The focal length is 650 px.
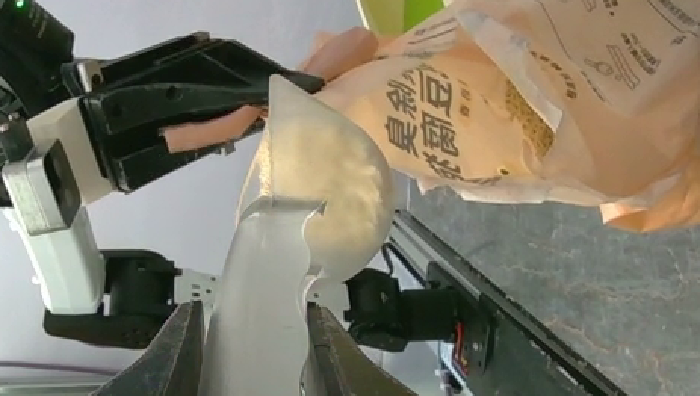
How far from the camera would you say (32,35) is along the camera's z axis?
15.09 inches

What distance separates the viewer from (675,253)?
448 mm

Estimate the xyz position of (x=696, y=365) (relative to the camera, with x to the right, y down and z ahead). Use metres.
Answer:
(0.214, 0.105, 0.428)

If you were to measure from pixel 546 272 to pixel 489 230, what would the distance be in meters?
0.125

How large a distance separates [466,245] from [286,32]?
16.93 inches

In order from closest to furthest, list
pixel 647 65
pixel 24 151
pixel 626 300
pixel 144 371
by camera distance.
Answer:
1. pixel 144 371
2. pixel 647 65
3. pixel 24 151
4. pixel 626 300

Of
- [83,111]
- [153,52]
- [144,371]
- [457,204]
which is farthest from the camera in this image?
[457,204]

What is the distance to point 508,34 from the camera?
299 millimetres

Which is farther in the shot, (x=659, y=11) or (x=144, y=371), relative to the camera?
(x=659, y=11)

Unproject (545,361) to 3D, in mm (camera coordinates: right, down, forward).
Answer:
(172, 148, 600)

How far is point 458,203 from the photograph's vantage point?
80.8 centimetres

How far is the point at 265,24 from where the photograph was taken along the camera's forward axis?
976 mm

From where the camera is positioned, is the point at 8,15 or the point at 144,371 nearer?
the point at 144,371

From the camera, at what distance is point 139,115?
0.354 meters

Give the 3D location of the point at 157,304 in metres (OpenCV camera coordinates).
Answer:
(-0.201, 0.111, 0.655)

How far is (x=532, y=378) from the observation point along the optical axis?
2.030ft

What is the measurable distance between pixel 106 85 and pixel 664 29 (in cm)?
27.7

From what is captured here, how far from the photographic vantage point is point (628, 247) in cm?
49.5

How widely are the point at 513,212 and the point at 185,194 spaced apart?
0.543 metres

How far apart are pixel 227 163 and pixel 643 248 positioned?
2.207ft

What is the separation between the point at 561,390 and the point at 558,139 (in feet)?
1.204

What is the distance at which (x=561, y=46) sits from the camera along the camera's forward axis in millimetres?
307
